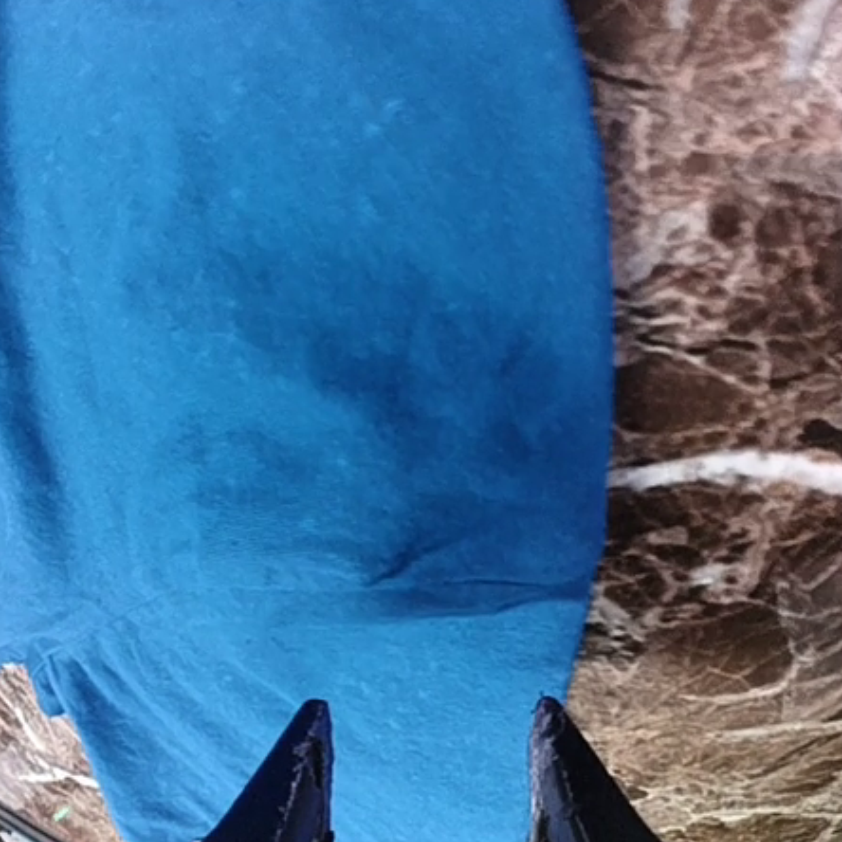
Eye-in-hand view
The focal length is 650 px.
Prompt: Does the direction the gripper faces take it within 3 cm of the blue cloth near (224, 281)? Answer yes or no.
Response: no

